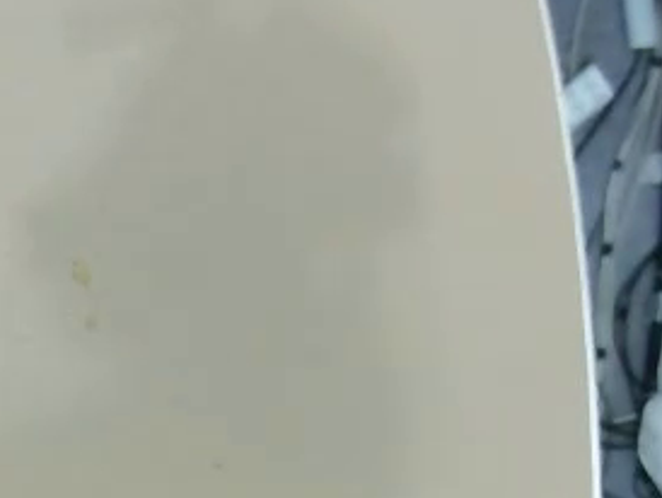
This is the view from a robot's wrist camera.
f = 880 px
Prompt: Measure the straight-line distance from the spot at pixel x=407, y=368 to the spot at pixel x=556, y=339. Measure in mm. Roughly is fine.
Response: Roughly 69 millimeters in a straight line.

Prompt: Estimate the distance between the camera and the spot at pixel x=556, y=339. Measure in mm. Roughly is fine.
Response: 373 millimeters from the camera.

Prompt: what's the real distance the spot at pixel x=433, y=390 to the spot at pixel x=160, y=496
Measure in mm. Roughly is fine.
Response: Somewhere around 122 millimeters.

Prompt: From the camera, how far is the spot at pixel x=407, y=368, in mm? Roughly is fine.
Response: Somewhere near 359 millimeters.

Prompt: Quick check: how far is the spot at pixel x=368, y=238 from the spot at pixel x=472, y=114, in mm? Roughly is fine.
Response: It's about 66 millimeters.

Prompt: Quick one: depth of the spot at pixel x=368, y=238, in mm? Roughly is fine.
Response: Around 348 millimeters.

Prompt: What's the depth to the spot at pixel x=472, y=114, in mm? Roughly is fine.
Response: Depth: 352 millimeters.

